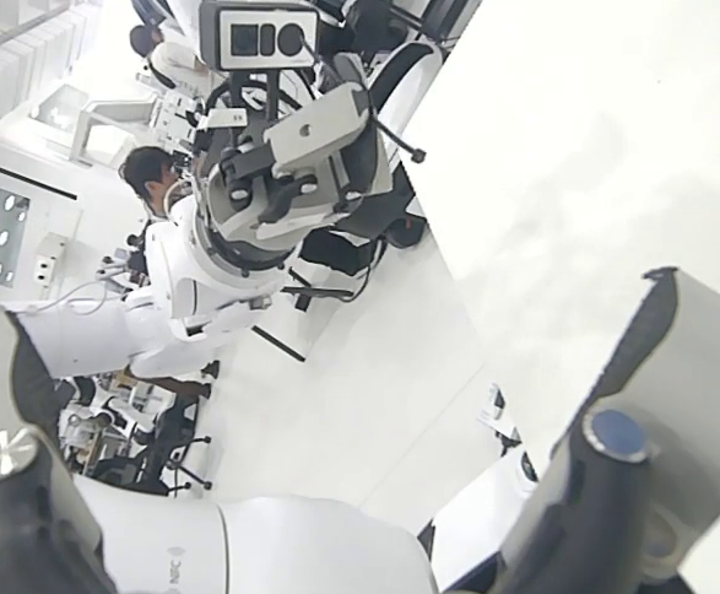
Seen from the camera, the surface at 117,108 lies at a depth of 4227 mm.
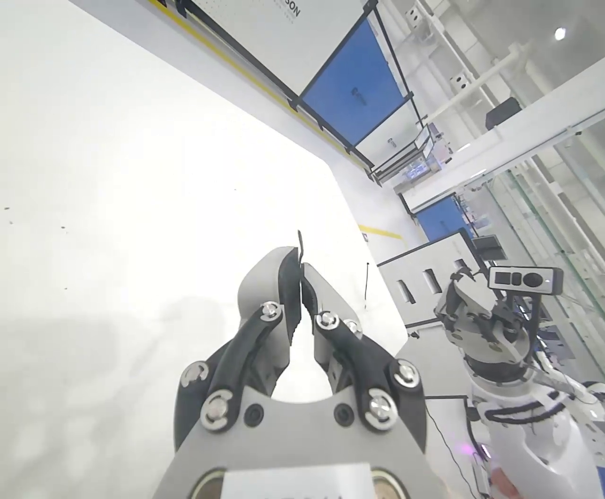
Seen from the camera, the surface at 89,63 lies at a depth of 213 mm.
